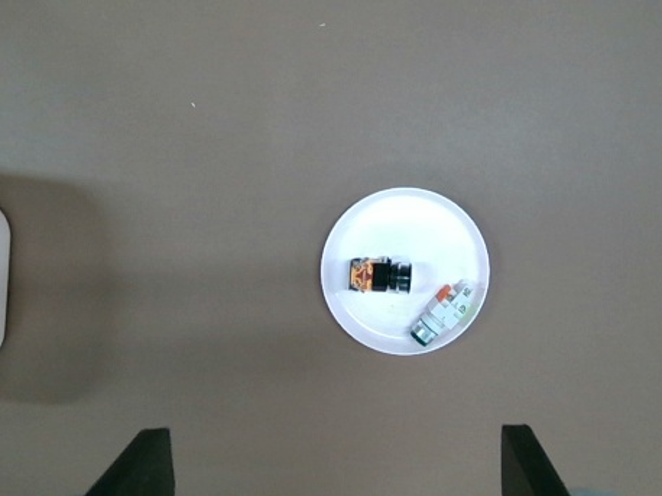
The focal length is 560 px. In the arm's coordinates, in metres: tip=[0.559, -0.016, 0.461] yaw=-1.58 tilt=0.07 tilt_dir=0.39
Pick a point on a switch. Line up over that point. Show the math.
Switch: at (380, 276)
Going straight down, the gripper lands at: (370, 266)
Offset right in the image ≈ 0.011 m
Offset up in the image ≈ -0.011 m
Image right, in the arm's axes = (cos(yaw), sin(yaw)) = (cos(-1.58), sin(-1.58)) = (-0.009, -1.000)
Image up, in the arm's axes = (-sin(yaw), cos(yaw)) = (1.000, -0.009)
Move = offset right · image right + offset up · image up = 0.011 · (-0.009, -1.000) + (-0.011) · (1.000, -0.009) = (-0.011, -0.011) m
Target = tip + move = (0.559, -0.016) + (-0.011, -0.011) = (0.548, -0.027) m
Distance to move = √((-0.011)² + (-0.011)²) = 0.016 m
Lined up to begin with (within 0.02 m)? 0.016 < 0.02, so yes
